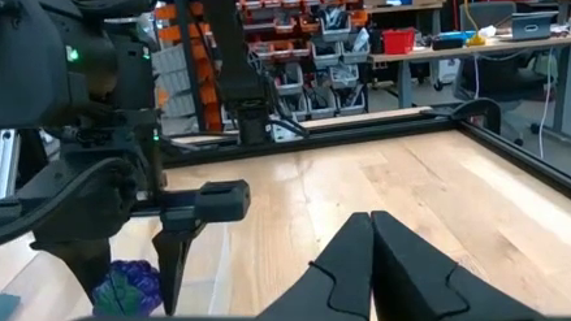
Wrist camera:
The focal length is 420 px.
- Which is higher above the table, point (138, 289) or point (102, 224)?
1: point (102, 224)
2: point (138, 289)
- 1
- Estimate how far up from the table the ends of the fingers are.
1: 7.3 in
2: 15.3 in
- 1
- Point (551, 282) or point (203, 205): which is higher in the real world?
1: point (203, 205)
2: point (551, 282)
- 1
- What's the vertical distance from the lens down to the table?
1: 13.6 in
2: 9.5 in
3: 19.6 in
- 2
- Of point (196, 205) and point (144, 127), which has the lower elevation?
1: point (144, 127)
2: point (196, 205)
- 2
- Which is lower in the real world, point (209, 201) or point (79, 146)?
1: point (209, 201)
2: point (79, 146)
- 1
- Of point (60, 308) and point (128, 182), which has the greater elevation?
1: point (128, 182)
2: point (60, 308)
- 1
